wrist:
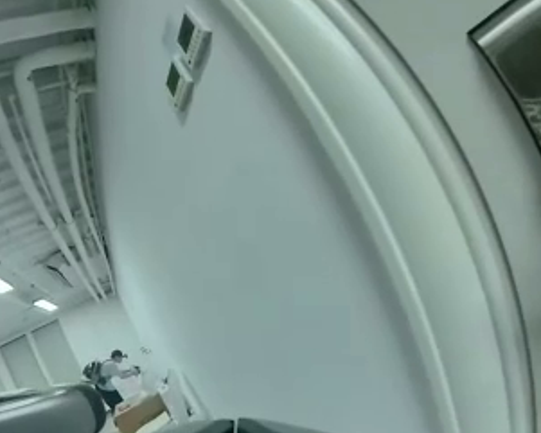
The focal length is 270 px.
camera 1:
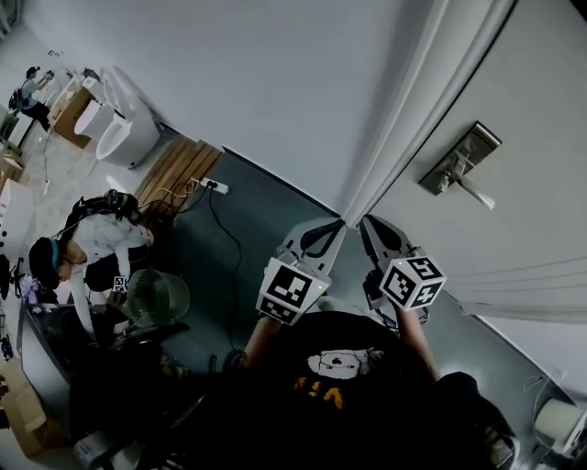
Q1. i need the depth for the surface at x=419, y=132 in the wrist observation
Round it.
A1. approx. 25 centimeters

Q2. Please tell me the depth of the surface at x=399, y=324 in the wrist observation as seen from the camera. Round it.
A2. approx. 30 centimeters

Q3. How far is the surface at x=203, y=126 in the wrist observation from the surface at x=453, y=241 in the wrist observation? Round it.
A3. approx. 46 centimeters

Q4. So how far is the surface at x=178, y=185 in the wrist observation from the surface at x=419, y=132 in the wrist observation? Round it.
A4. approx. 61 centimeters

